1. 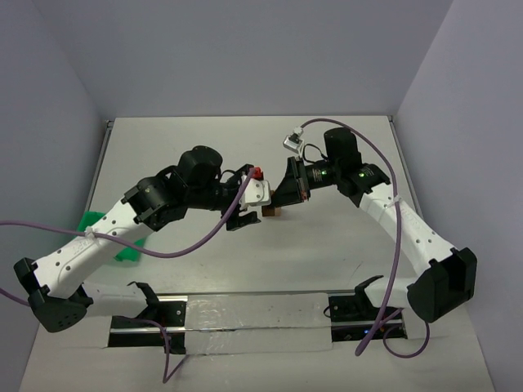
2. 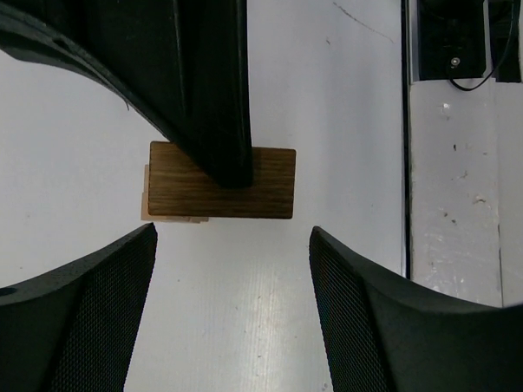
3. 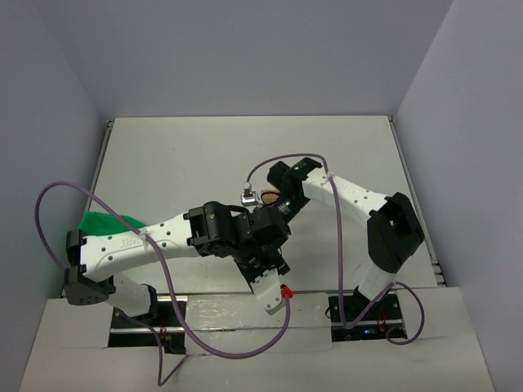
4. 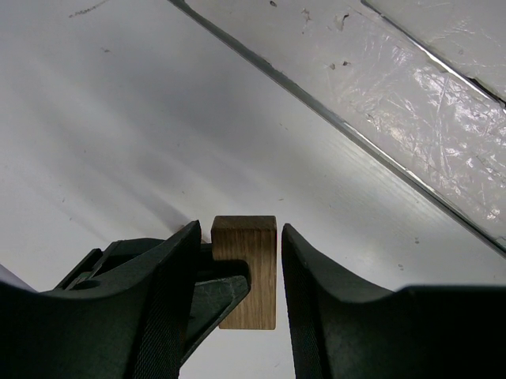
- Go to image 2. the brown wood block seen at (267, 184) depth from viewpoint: 5.5in.
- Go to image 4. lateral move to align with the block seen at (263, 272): Right by 0.5in.
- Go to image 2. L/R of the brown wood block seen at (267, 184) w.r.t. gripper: Right.
